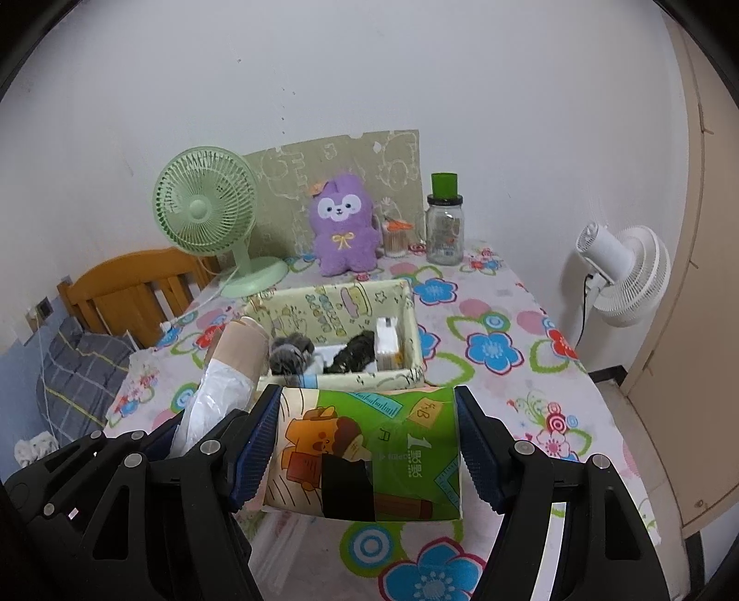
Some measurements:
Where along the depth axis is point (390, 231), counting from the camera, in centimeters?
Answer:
59.5
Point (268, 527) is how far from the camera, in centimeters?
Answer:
19.7
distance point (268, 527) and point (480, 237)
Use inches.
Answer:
28.6
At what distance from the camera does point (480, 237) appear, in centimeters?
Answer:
67.2
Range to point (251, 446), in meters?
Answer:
0.076
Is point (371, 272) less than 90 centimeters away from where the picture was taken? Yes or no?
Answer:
yes
